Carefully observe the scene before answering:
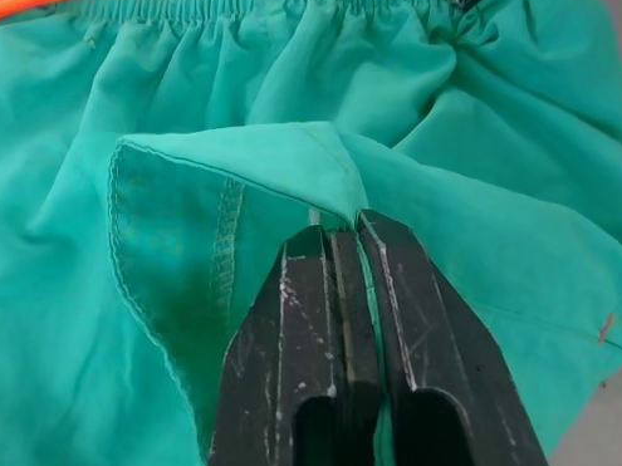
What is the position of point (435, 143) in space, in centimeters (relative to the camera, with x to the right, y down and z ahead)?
(3.7, -2.7, 14.9)

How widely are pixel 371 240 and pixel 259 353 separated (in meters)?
0.026

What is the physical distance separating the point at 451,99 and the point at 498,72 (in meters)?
0.017

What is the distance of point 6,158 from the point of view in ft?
0.455

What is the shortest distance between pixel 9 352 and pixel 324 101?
0.110 metres

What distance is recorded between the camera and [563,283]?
0.398ft

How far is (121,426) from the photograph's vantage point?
11.4 centimetres

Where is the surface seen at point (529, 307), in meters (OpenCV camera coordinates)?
(0.052, 0.017, 0.119)

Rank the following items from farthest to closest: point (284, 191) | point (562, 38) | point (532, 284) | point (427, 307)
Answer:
point (562, 38), point (532, 284), point (284, 191), point (427, 307)

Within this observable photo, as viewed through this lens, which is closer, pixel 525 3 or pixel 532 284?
pixel 532 284

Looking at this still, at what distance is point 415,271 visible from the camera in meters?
0.070

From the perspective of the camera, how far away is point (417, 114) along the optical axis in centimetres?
15.7

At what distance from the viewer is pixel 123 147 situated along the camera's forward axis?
10.7cm

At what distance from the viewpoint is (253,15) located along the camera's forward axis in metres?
0.160

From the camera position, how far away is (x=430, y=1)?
0.517 feet

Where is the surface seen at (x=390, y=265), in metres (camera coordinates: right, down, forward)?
(0.011, 0.005, 0.070)

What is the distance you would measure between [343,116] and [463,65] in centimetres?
4.5

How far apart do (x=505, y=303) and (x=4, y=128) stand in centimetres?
14.7

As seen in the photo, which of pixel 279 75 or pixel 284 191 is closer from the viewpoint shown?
pixel 284 191

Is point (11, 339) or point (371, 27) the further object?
point (371, 27)

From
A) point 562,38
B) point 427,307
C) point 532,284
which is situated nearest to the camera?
point 427,307

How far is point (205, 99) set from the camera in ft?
0.508

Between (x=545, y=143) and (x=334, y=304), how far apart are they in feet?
0.384
